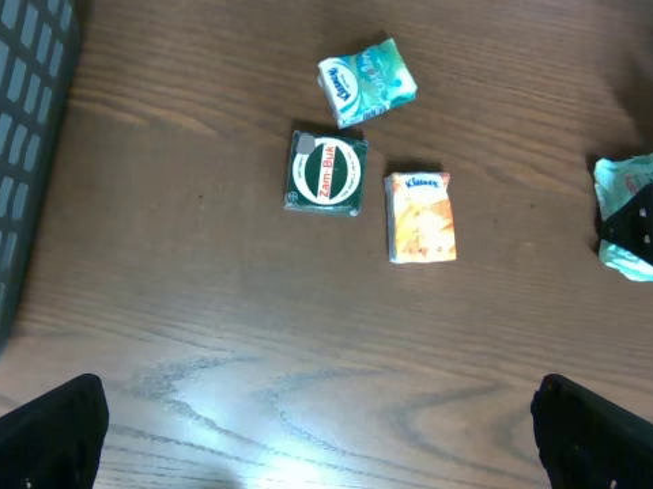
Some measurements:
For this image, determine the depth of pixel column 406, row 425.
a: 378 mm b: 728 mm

a: 378 mm

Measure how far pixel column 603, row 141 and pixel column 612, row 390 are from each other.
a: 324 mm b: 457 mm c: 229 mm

c: 229 mm

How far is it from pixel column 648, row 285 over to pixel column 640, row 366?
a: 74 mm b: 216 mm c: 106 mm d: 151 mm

a: 74 mm

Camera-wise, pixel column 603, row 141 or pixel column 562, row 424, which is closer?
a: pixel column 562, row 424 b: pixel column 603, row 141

a: pixel column 562, row 424

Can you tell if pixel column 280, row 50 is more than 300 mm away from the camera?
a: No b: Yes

b: Yes

